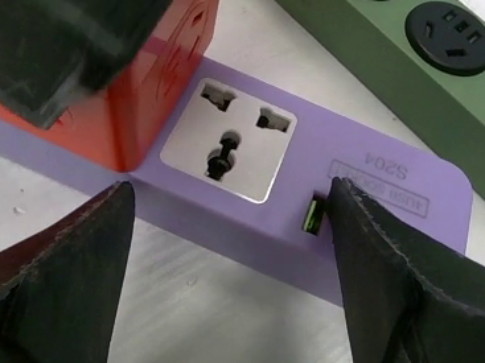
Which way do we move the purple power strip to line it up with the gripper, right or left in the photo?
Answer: left
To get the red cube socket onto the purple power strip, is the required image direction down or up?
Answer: down
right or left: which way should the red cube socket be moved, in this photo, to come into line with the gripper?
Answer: right
